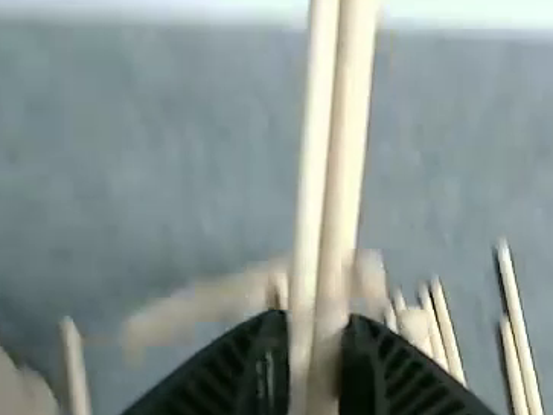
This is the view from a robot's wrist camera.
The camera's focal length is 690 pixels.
the depth at the spot at (x=445, y=327)?
29.6 cm
Camera distance of the spot at (x=203, y=107)?
36.5 cm
Which is closer to the camera if you compare the spot at (x=206, y=72) and the spot at (x=265, y=356)?
the spot at (x=265, y=356)
Compare the depth of the spot at (x=393, y=269) and the spot at (x=337, y=232). Which is farther?
the spot at (x=393, y=269)
